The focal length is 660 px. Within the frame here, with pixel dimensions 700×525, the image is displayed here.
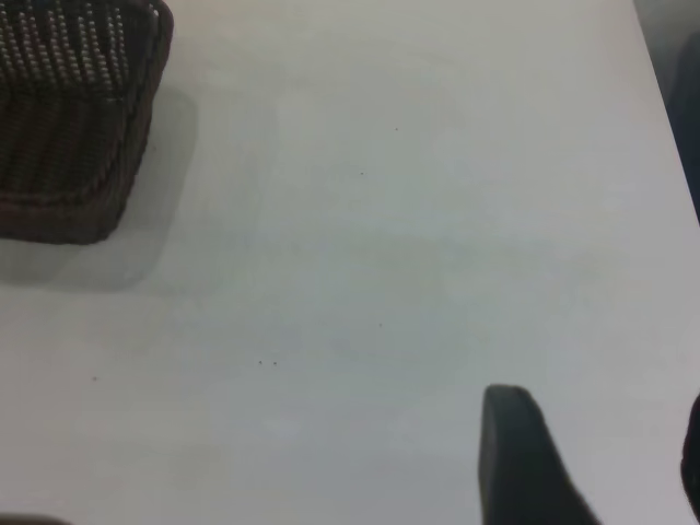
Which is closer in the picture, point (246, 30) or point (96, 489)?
point (96, 489)

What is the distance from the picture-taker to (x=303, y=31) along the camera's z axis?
2.038 ft

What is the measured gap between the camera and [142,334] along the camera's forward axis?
1.507 ft

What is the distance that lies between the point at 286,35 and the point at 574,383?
0.395 m

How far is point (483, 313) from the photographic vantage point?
0.482 meters

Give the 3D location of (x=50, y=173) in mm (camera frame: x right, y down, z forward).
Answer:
(-222, -72, 508)

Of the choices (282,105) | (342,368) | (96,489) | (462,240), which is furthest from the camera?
(282,105)

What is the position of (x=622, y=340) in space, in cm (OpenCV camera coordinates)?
(19.9, 5.2, 47.8)

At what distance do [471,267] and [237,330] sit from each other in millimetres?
180

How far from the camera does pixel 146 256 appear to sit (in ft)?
1.610

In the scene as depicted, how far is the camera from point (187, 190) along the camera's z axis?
523 millimetres

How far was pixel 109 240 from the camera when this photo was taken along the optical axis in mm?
496

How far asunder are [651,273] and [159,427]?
14.67 inches

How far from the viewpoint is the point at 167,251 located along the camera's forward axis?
494 millimetres

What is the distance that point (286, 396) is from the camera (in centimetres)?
44.2

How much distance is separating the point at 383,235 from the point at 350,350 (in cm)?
10.0

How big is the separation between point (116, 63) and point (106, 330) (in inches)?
8.25

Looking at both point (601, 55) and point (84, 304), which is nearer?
point (84, 304)

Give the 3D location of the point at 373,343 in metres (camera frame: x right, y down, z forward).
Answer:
(0.021, 0.053, 0.465)

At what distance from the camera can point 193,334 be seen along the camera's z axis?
461 mm

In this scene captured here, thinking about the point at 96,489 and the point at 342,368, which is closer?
the point at 96,489

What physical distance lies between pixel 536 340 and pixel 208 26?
1.327ft

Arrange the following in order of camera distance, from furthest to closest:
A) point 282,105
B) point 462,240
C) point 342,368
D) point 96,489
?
point 282,105, point 462,240, point 342,368, point 96,489
